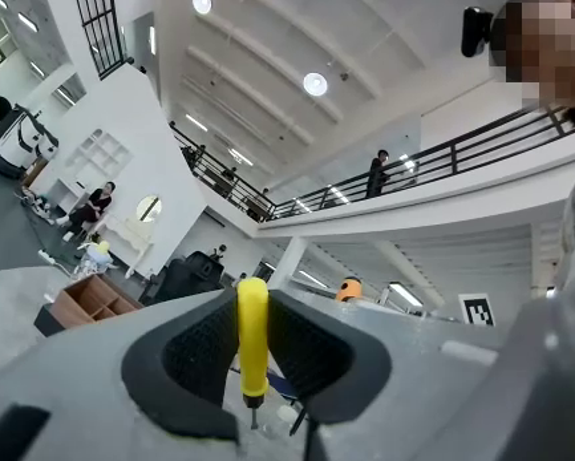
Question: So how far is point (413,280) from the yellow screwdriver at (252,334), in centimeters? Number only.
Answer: 406.1

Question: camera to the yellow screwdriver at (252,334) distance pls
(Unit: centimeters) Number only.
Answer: 11.1

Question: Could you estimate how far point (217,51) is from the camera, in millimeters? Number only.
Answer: 4469

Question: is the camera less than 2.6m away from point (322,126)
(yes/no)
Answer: No.

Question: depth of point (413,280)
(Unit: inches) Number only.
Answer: 133.5

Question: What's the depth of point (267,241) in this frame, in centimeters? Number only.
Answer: 587.1

